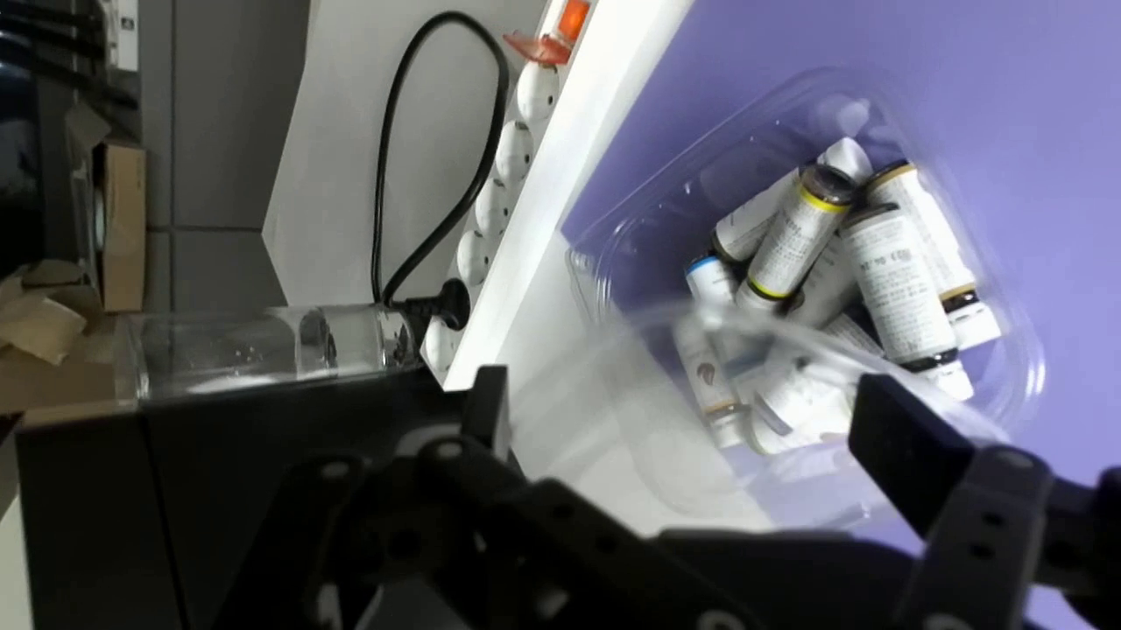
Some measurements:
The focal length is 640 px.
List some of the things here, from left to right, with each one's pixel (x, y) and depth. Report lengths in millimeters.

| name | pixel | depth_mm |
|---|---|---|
| cardboard box | [108, 178] | 1256 |
| clear plastic container | [169, 355] | 456 |
| white perforated rack | [538, 91] | 415 |
| orange plastic part | [546, 50] | 396 |
| white perforated rack | [620, 44] | 385 |
| clear plastic container | [629, 374] | 418 |
| clear plastic container | [630, 259] | 405 |
| small labeled bottle | [708, 280] | 331 |
| small labeled bottle | [720, 408] | 336 |
| small labeled bottle | [736, 237] | 320 |
| small labeled bottle | [792, 407] | 292 |
| small labeled bottle | [809, 214] | 269 |
| small labeled bottle | [829, 286] | 282 |
| small labeled bottle | [894, 280] | 243 |
| small labeled bottle | [973, 322] | 248 |

